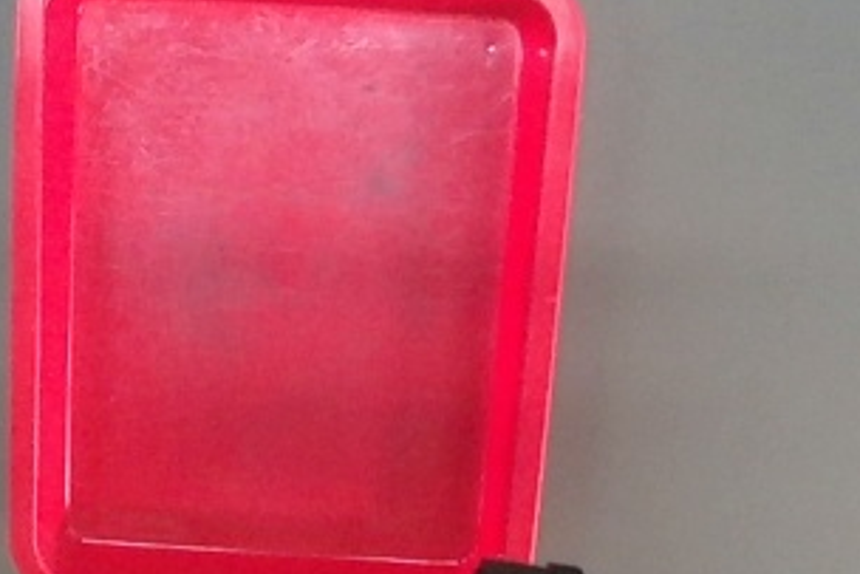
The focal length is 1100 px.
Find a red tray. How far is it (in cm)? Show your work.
Position in the image: (295, 162)
Edges: (14, 270), (556, 301)
Size in pixels = √((556 - 14)² + (301 - 270)²) = 543 px
Physical size ≈ 26.4 cm
Distance from the camera = focal length · physical size / size in pixels = 1100 · 26.4 / 543 = 53.5 cm
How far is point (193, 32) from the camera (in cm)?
54.0
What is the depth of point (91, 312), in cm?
56.3
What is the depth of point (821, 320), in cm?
56.0
